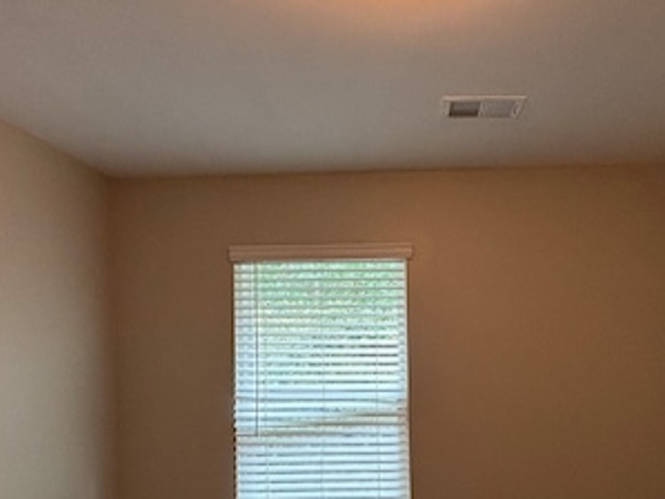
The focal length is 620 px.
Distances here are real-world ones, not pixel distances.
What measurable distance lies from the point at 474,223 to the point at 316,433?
1324mm

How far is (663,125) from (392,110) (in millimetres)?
1128

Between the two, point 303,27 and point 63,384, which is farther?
point 63,384

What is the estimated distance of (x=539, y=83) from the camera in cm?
215

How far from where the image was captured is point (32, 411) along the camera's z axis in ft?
8.30

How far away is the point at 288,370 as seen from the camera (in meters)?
3.11

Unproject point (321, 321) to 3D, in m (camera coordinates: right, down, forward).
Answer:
(-0.05, 0.38, 3.13)

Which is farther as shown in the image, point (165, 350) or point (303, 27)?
point (165, 350)

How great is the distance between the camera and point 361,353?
3072 mm

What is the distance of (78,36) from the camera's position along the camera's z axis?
193cm

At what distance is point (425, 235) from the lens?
311 cm

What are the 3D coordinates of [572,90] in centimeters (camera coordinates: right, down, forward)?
(84, -54, 220)

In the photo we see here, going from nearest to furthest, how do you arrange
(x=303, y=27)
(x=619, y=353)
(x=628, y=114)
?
(x=303, y=27) < (x=628, y=114) < (x=619, y=353)

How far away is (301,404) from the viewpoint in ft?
10.1

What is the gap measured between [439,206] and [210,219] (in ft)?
3.84

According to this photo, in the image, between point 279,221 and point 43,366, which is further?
point 279,221

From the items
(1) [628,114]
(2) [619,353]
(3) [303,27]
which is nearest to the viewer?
(3) [303,27]

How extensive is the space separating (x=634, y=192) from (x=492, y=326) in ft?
3.15

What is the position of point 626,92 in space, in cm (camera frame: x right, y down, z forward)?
(104, -54, 221)

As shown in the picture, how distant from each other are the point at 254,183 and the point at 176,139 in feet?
1.96

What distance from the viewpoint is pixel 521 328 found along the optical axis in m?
2.98

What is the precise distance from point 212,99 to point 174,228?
1.14 m

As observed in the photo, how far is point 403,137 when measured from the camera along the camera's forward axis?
271 centimetres
